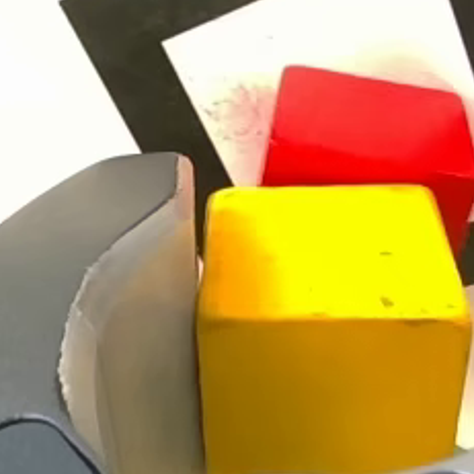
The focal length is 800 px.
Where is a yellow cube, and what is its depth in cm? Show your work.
Position in the image: (331, 329)
Endpoints: (197, 333), (470, 329)
Span in pixels = sqrt((470 - 197)^2 + (333 - 329)^2) = 273 px
Physical span ≈ 3.8 cm
Distance from the camera = focal length * physical span / span in pixels = 800 * 3.8 / 273 = 11.1 cm
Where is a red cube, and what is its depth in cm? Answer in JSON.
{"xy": [372, 134], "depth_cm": 15.7}
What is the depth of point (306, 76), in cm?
17.6
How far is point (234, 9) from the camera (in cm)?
17.7
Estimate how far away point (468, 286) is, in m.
0.206
